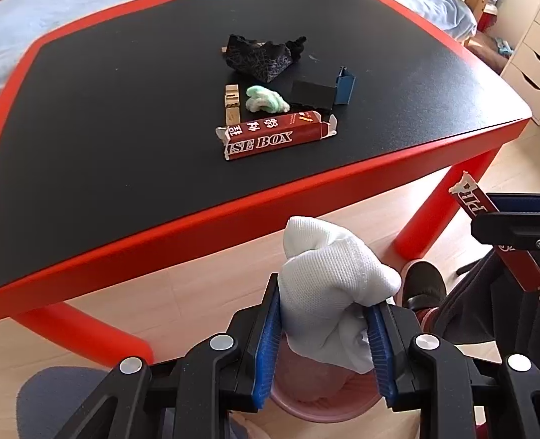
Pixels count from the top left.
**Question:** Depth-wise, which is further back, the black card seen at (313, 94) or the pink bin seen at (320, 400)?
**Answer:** pink bin

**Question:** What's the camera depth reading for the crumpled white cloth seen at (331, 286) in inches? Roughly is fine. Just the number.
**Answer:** 4

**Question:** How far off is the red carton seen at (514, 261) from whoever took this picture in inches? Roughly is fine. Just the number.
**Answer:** 5

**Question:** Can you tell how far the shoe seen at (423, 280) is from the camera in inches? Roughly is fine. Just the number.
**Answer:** 24

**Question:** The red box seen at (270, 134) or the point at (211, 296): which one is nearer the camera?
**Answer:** red box seen at (270, 134)

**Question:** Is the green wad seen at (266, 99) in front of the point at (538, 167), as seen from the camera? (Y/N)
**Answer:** Y

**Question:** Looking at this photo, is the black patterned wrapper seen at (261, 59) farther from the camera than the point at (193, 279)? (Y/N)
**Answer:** N

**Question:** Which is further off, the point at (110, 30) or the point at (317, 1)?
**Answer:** point at (317, 1)

